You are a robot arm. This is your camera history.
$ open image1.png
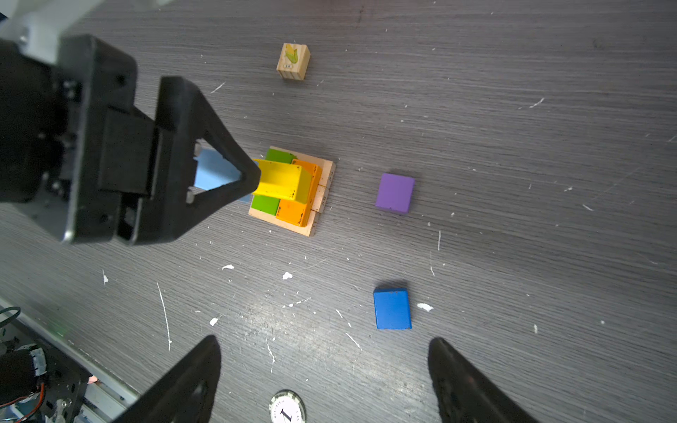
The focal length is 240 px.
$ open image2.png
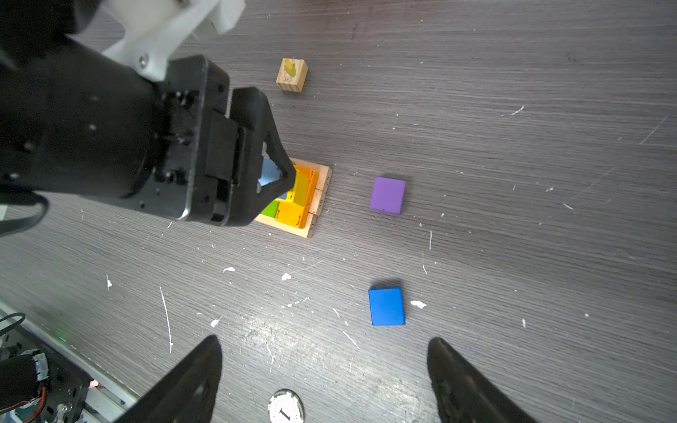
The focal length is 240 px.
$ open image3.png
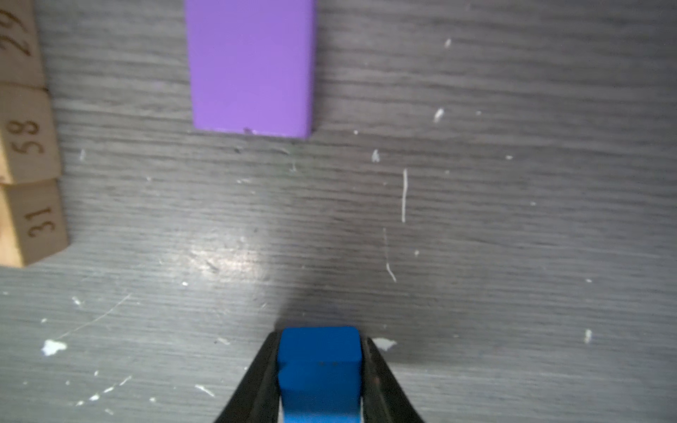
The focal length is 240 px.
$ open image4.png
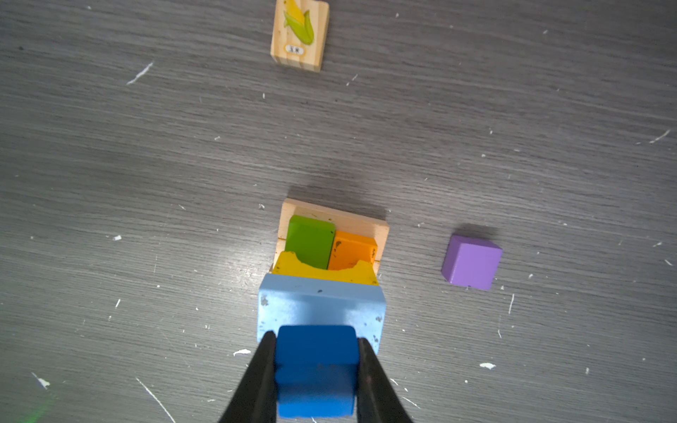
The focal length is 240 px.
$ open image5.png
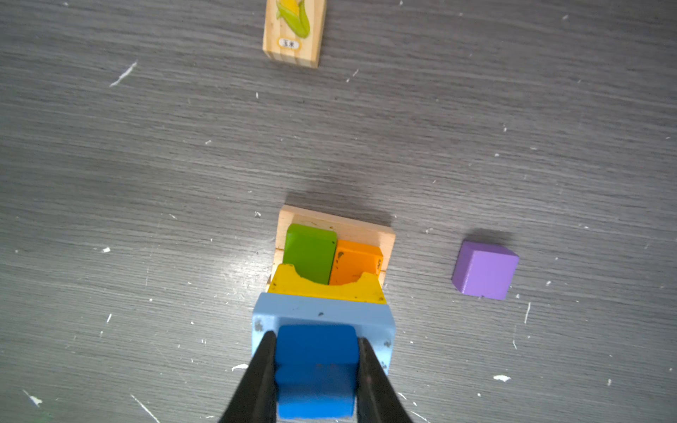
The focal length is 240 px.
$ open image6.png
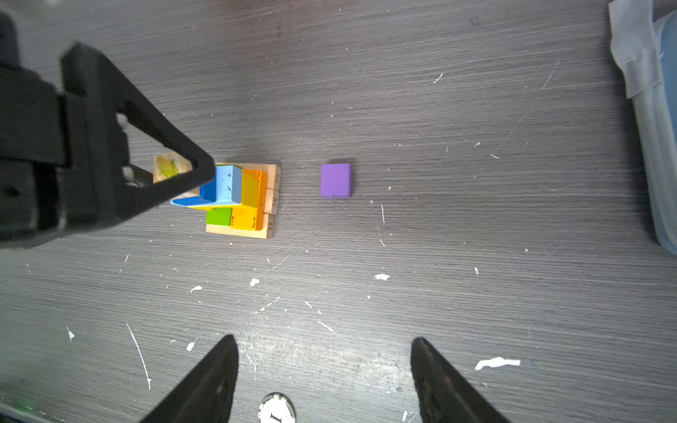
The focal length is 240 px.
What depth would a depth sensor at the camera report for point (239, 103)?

28.7 centimeters

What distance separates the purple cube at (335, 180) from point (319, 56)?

14.2 centimeters

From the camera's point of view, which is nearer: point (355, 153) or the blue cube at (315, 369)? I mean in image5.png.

the blue cube at (315, 369)

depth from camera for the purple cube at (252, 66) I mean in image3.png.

5.6 centimeters

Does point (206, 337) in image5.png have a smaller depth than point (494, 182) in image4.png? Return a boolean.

false

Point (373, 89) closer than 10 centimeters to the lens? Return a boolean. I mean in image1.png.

false

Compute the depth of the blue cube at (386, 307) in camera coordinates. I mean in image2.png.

21.5 centimeters

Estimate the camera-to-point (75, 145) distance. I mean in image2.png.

8.1 centimeters

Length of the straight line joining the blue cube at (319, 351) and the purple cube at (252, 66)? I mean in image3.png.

8.4 centimeters

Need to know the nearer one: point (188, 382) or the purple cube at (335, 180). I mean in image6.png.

point (188, 382)

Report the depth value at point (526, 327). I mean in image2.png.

19.5 centimeters

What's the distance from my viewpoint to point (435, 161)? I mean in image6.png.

22.8 centimeters

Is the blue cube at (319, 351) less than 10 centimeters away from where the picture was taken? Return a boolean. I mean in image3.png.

true

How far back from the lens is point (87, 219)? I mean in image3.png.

8.3 centimeters

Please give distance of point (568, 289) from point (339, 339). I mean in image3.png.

8.6 centimeters

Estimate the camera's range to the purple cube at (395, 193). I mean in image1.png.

21.6 centimeters

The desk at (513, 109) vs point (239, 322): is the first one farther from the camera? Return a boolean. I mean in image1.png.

false

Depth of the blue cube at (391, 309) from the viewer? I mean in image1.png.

20.6 centimeters

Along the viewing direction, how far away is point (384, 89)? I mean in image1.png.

24.4 centimeters

